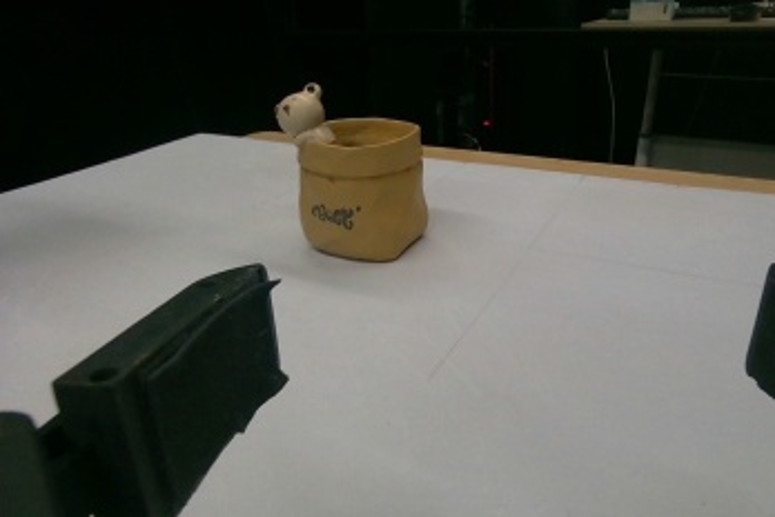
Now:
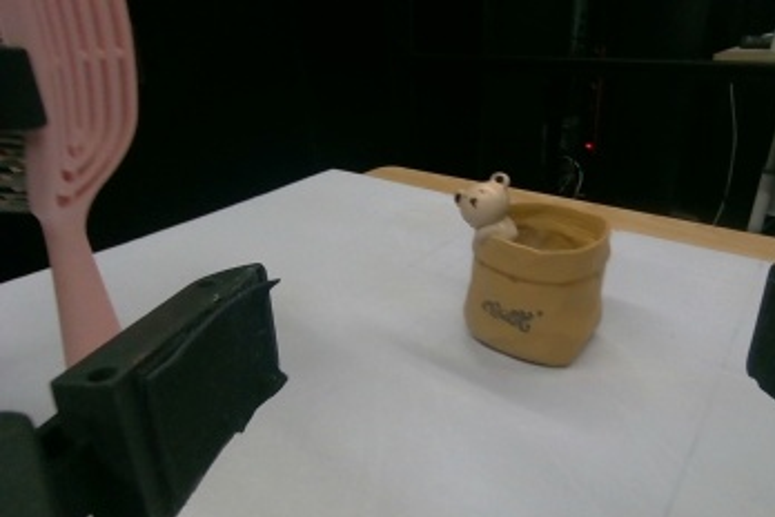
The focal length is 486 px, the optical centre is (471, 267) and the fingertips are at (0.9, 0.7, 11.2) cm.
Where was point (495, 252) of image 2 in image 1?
[313, 156]
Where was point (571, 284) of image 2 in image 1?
[382, 177]
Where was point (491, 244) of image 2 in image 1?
[308, 149]
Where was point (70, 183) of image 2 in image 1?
out of view
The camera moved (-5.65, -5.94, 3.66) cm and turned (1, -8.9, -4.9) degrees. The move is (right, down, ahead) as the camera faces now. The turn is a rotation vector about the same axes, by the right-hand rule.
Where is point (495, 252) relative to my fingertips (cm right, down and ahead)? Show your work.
In image 1: (313, 156)
Lens distortion: small
Corrected for the turn = (313, 156) rotated by (-1, 8.9, 4.9) degrees = (403, 159)
Disparity in y = 159 − 252 = -93 px
Pixels from centre = 159 − 267 = -108 px
Depth = (focal length × move down − pixels from centre × move ahead) / disparity = (486 × (-5.94) − (-108) × 3.66) / (-93) = (-2886.84 − (-395.28)) / (-93) = -2491.56 / (-93) = 26.8 cm
Right of the camera = (x − centre x) × depth / focal length = (495 − 471) × 26.8 / 486 = 1.3 cm
Down from the camera = (y − centre y) × depth / focal length = (252 − 267) × 26.8 / 486 = -0.8 cm
Offset = (right, down, depth) − fingertips = (1.3, -0.8, 26.8) − (0.9, 0.7, 11.2) = (0.4, -1.5, 15.6) cm
Would the fingertips close on that exact spot? no
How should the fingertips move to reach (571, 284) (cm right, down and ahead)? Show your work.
In image 1: (382, 177)
Lens distortion: small
Corrected for the turn = (382, 177) rotated by (-1, 8.9, 4.9) degrees = (466, 183)
Disparity in x = 466 − 571 = -105 px
Pixels from centre = 466 − 471 = -5 px
Depth = (focal length × move right − pixels from centre × move ahead) / disparity = (486 × (-5.65) − (-5) × 3.66) / (-105) = (-2745.9 − (-18.3)) / (-105) = -2727.6 / (-105) = 26.0 cm
Right of the camera = (x − centre x) × depth / focal length = (571 − 471) × 26.0 / 486 = 5.3 cm
Down from the camera = (y − centre y) × depth / focal length = (284 − 267) × 26.0 / 486 = 0.9 cm
Offset = (right, down, depth) − fingertips = (5.3, 0.9, 26.0) − (0.9, 0.7, 11.2) = (4.4, 0.2, 14.8) cm
Would the fingertips close on that exact spot? no
